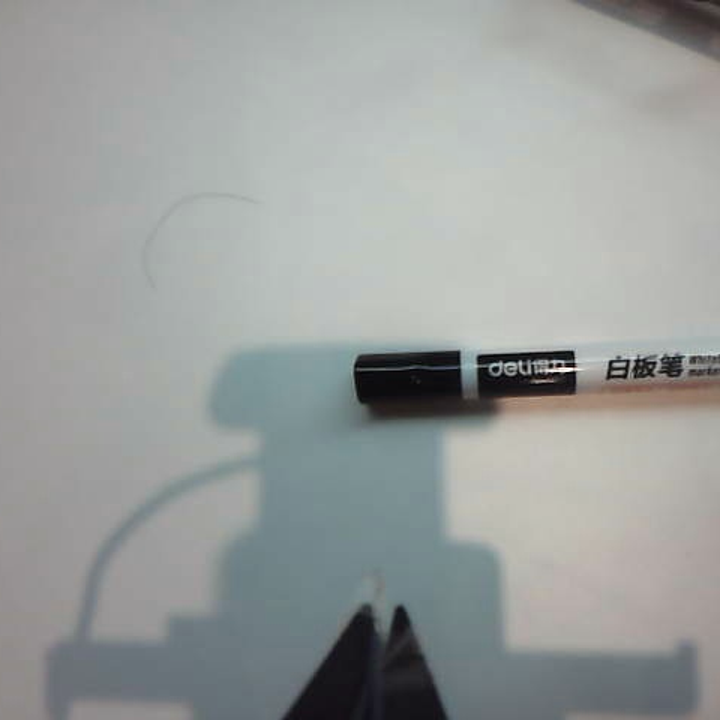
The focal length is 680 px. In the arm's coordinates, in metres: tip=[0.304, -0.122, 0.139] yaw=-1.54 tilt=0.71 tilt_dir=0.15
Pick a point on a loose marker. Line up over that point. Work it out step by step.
Loose marker: pixel (609, 371)
Going straight down, the gripper lands at: (449, 561)
Gap right in the image ≈ 0.046 m
Gap up in the image ≈ 0.055 m
Image right, in the arm's axes = (cos(yaw), sin(yaw)) = (cos(-1.54), sin(-1.54)) = (0.031, -1.000)
Image up, in the arm's axes = (-sin(yaw), cos(yaw)) = (1.000, 0.031)
Move = gap right * image right + gap up * image up = 0.046 * (0.031, -1.000) + 0.055 * (1.000, 0.031) = (0.056, -0.044) m
New position = tip + move = (0.304, -0.122) + (0.056, -0.044) = (0.360, -0.166) m
Length of the move = sqrt(0.056^2 + (-0.044)^2) = 0.071 m
Lined up to begin with (within 0.02 m)? 0.071 >= 0.02, so no
